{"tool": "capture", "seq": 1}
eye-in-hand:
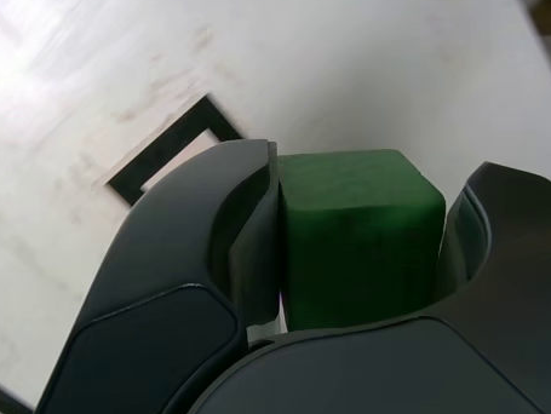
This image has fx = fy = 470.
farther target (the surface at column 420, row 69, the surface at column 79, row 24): The surface at column 420, row 69.
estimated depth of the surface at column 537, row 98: 0.397m.
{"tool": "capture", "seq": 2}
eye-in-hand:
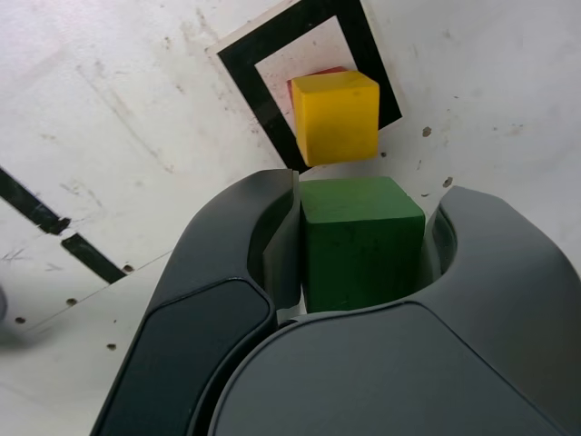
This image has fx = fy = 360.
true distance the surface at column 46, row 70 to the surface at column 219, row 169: 0.125m.
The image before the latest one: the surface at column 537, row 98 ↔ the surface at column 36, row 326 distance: 0.440m.
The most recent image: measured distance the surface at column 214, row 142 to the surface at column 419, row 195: 0.183m.
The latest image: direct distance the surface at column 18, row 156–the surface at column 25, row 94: 0.046m.
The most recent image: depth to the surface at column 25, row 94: 0.226m.
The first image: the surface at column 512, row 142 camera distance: 0.403m.
